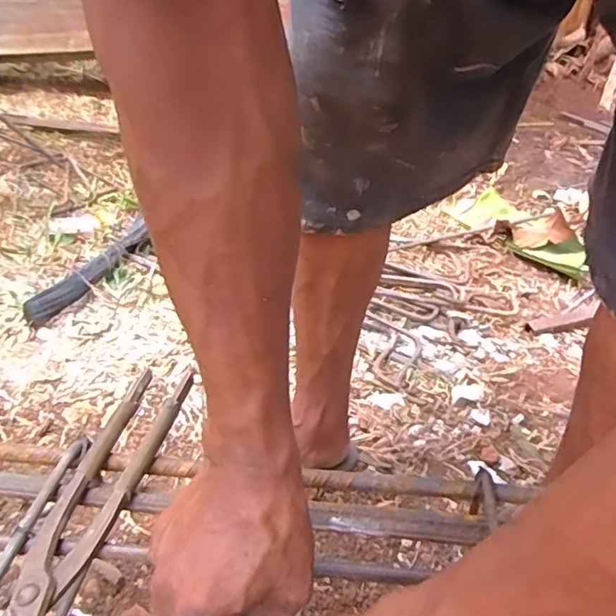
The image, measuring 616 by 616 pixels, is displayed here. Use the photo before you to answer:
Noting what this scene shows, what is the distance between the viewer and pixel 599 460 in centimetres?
17.6

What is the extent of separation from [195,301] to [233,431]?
0.07m

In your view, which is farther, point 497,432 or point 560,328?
point 560,328

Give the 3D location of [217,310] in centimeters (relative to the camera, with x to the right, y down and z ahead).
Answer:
(-4.2, 0.1, 24.9)

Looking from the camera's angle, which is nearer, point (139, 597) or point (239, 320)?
point (239, 320)

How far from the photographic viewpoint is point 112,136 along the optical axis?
1484 mm

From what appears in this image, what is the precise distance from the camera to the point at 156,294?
88.7cm

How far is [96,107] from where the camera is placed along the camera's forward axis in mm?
1731

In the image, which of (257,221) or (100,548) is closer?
(257,221)

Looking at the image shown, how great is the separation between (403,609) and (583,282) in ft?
3.00

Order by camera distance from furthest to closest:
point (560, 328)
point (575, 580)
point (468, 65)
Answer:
1. point (560, 328)
2. point (468, 65)
3. point (575, 580)

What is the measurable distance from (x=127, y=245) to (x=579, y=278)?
2.747 feet

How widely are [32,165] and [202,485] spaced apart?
1194 mm

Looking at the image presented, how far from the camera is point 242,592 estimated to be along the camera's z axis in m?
0.25

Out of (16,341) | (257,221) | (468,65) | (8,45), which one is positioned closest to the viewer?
(257,221)

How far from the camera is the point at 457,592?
0.21m

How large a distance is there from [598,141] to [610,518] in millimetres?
1626

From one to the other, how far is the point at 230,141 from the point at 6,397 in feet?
2.00

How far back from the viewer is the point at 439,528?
35.7cm

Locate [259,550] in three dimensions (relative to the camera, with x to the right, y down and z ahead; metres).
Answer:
(-0.023, 0.117, 0.255)

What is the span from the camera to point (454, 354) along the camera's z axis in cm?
84.2

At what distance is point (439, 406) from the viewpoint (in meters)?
0.75

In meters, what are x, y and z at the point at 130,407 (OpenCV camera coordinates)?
(-0.137, 0.078, 0.417)
